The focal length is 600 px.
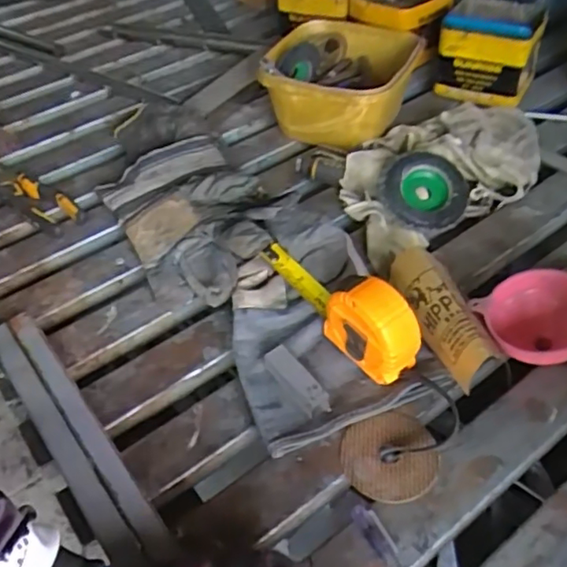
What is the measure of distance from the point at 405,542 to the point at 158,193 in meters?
0.440

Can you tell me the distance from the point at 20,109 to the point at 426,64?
1.929ft

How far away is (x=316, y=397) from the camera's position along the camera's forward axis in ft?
1.547

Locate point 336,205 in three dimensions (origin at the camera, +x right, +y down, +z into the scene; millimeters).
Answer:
(58, -84, 653)

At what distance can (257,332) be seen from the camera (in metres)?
0.530

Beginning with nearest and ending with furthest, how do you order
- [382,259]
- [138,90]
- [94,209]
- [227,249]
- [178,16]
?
[227,249]
[382,259]
[94,209]
[138,90]
[178,16]

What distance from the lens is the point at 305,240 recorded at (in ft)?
1.820

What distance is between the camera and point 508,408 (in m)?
0.475

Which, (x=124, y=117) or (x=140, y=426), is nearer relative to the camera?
(x=140, y=426)

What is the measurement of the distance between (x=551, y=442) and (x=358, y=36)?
546 mm

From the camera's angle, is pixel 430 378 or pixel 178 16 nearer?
pixel 430 378

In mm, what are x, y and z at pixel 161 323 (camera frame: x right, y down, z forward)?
(-116, 38, 573)

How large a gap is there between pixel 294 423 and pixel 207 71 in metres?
0.619

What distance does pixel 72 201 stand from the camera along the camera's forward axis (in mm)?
679

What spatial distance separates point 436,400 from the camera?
0.486m

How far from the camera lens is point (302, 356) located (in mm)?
519

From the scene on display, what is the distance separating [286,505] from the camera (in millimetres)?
433

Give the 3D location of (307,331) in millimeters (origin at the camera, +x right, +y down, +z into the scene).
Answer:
(21, 43, 529)

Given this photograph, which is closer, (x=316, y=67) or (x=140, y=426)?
(x=140, y=426)

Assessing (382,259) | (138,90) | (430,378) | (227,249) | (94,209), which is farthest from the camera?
(138,90)

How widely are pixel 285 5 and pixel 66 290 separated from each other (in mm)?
560

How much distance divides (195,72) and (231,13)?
20.6 centimetres

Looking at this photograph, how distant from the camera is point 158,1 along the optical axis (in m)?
1.098
